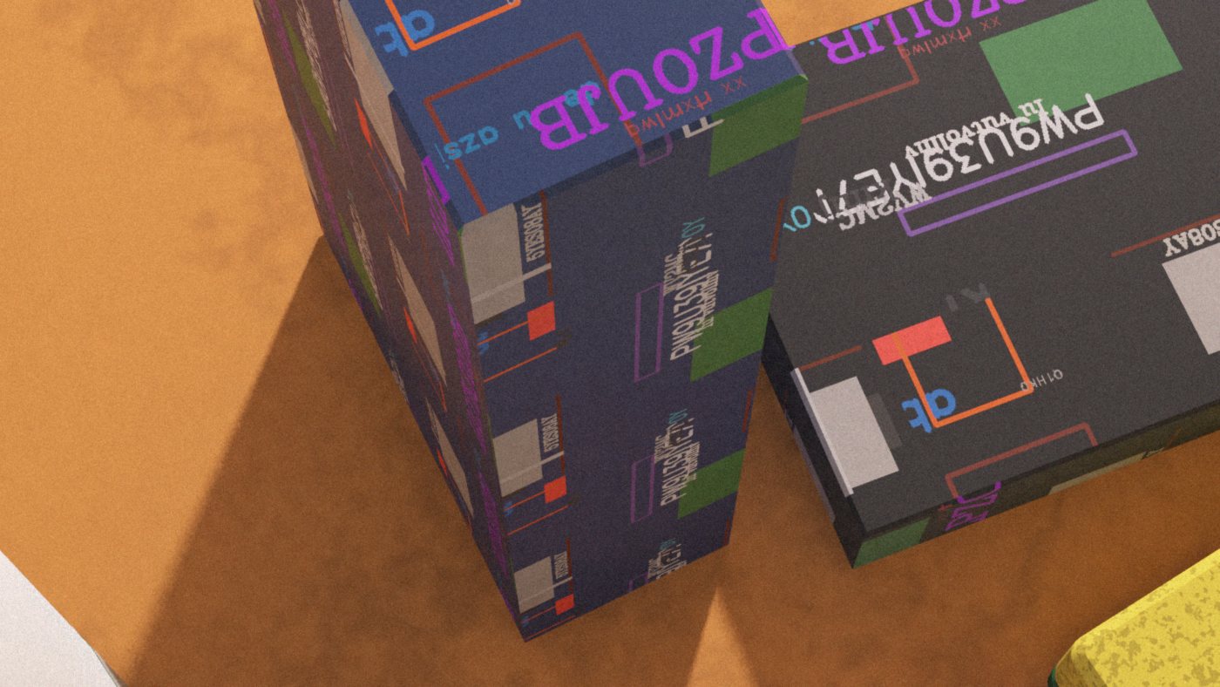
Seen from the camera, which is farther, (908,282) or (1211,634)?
(908,282)

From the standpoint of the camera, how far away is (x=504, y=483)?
302 millimetres

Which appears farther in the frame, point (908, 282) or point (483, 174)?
point (908, 282)

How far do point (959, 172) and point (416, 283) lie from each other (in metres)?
0.141

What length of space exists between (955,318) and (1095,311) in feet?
0.081

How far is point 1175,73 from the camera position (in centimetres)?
40.4

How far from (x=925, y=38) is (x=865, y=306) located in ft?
0.179

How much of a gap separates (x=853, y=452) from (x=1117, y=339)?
0.167ft

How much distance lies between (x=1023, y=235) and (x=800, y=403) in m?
0.050

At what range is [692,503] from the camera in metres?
0.357

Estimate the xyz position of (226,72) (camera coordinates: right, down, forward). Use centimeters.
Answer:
(-7.4, -5.2, 42.8)

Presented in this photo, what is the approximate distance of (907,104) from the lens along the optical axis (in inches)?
15.84

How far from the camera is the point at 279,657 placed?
1.269 ft

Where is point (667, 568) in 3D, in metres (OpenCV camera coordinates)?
(0.010, 0.039, 0.388)

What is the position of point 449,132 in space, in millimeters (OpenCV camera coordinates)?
(-16, -22, 228)

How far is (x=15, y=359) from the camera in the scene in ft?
1.335

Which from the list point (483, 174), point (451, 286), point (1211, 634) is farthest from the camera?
point (1211, 634)

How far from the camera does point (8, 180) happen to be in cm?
42.0

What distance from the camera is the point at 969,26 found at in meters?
0.408

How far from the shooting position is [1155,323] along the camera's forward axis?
15.23 inches

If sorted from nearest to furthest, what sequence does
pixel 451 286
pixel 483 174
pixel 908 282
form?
pixel 483 174 < pixel 451 286 < pixel 908 282

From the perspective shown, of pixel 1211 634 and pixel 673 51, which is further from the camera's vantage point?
pixel 1211 634

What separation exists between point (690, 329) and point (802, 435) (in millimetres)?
115
